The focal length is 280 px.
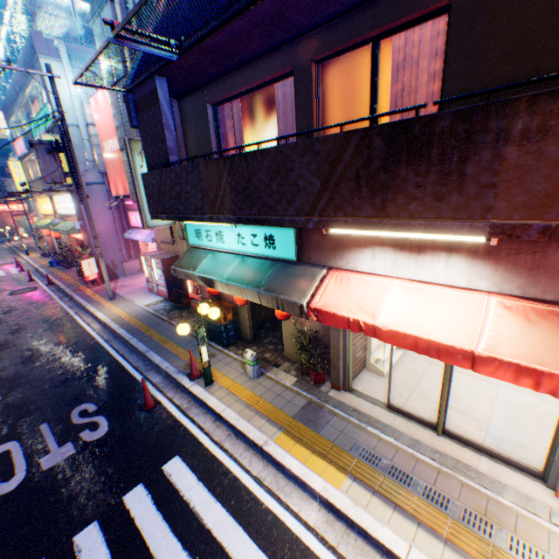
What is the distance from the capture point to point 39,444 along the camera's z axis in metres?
6.19

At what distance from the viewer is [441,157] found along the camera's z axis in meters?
2.88

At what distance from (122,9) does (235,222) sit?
11.6 m

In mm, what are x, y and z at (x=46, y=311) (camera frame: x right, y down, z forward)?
(-11503, 1575, 13812)

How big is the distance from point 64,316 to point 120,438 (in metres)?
9.63

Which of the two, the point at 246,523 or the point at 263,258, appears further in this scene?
the point at 263,258

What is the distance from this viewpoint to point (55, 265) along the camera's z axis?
878 inches

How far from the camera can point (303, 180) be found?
4.09 metres

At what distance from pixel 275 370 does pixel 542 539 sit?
5466mm

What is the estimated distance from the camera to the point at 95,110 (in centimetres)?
1488

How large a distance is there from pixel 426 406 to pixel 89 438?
7526mm

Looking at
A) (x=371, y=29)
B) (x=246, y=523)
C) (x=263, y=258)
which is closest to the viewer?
(x=371, y=29)

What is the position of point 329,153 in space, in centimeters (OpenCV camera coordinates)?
(66, -167, 370)

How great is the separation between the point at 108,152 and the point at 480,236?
1801cm

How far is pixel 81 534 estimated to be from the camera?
14.6 ft

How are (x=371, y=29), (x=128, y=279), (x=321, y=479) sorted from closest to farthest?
1. (x=371, y=29)
2. (x=321, y=479)
3. (x=128, y=279)

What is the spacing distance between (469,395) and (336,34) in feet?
25.2

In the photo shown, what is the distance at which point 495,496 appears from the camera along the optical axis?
4.37 metres

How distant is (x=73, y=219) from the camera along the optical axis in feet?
62.8

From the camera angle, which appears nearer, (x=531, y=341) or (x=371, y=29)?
(x=531, y=341)

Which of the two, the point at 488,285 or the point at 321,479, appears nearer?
the point at 488,285

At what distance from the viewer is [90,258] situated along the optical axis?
15914mm

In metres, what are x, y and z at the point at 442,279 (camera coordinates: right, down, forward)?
(2.45, 0.01, 4.21)
